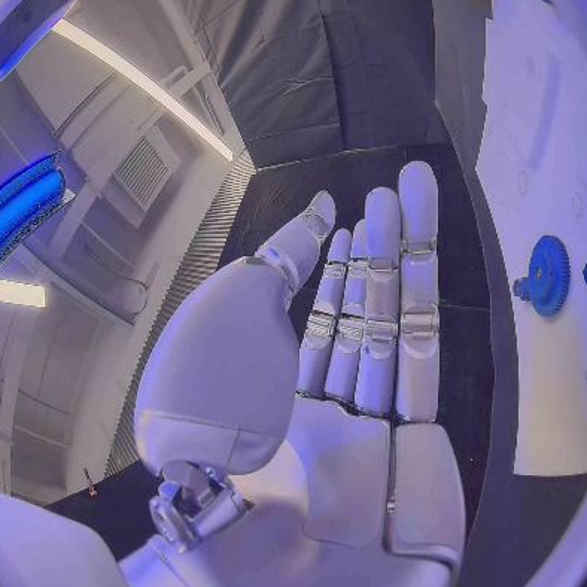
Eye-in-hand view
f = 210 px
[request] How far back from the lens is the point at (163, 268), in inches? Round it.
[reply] Roughly 53 inches.
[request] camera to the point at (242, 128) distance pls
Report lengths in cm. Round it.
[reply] Roughly 122 centimeters.
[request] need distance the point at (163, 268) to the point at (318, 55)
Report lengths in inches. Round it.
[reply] Roughly 61 inches.
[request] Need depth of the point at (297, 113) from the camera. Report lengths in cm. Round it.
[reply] Roughly 107 centimeters.
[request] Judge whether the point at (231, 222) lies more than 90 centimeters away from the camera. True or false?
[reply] True.
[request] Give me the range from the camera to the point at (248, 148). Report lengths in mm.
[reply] Roughly 1321 millimeters.
